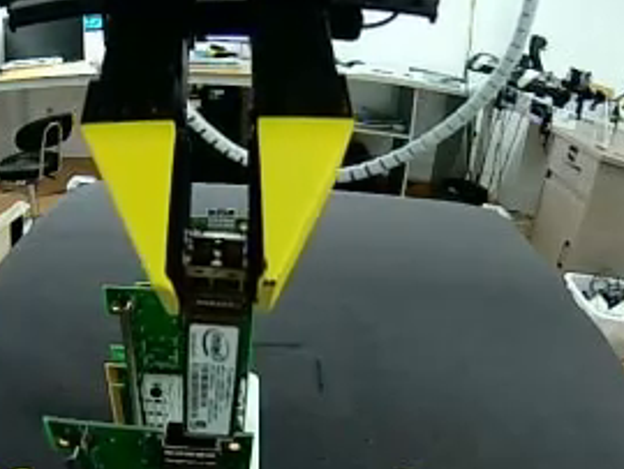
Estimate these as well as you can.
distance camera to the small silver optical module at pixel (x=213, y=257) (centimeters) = 12.0
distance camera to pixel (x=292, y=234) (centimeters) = 12.8
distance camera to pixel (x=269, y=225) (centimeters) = 12.6
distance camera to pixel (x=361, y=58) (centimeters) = 289.9
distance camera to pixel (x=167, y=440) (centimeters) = 12.2
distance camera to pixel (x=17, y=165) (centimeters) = 182.9
